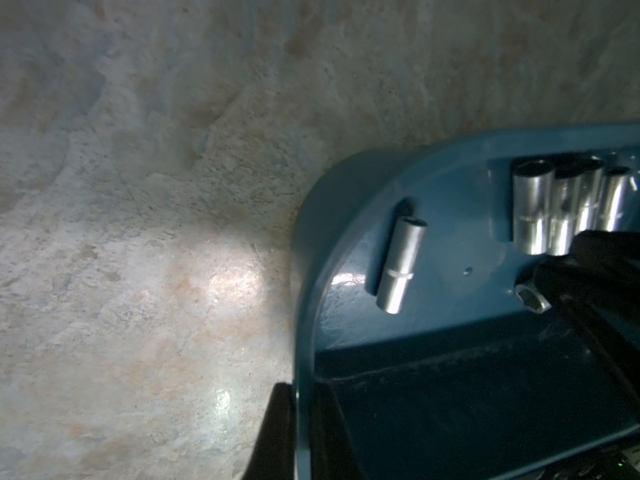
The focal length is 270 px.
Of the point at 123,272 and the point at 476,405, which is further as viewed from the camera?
the point at 476,405

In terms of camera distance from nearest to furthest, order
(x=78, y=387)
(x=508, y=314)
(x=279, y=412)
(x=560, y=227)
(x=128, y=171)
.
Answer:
(x=279, y=412) → (x=128, y=171) → (x=78, y=387) → (x=560, y=227) → (x=508, y=314)

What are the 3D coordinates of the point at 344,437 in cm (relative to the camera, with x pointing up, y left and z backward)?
(-4.8, -0.6, -6.9)

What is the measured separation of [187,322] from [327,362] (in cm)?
8.4

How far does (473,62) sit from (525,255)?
0.12 metres

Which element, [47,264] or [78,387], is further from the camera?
[78,387]

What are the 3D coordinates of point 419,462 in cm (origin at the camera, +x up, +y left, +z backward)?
(-11.0, -5.2, -14.5)

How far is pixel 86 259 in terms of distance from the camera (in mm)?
109

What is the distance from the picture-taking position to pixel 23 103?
0.281 feet

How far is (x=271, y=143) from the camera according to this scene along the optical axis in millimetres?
114

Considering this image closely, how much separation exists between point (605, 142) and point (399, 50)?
77 millimetres

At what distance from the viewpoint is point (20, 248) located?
100 millimetres

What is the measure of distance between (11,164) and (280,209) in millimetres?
100

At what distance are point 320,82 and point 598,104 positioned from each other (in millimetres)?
154

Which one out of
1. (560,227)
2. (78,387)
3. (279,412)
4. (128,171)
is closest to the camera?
(279,412)

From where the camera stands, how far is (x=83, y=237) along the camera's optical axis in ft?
0.35

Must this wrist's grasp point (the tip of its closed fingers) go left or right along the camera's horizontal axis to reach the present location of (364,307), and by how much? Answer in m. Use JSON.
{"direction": "right", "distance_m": 0.031}

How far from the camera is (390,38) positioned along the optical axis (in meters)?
0.11

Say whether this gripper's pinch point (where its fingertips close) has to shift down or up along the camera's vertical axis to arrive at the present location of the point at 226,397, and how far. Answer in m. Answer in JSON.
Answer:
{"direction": "down", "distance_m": 0.038}

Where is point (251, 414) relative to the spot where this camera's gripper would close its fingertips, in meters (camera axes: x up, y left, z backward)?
(-0.054, 0.038, -0.075)

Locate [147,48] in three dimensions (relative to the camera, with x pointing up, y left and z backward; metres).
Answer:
(0.063, 0.061, -0.091)

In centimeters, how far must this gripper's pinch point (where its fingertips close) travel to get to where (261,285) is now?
5.7

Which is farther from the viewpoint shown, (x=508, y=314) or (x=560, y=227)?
(x=508, y=314)

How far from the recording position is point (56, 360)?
12.1 cm

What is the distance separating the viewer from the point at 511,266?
17.8 centimetres

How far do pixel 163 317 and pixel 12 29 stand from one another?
11.2 cm

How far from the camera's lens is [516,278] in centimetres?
18.3
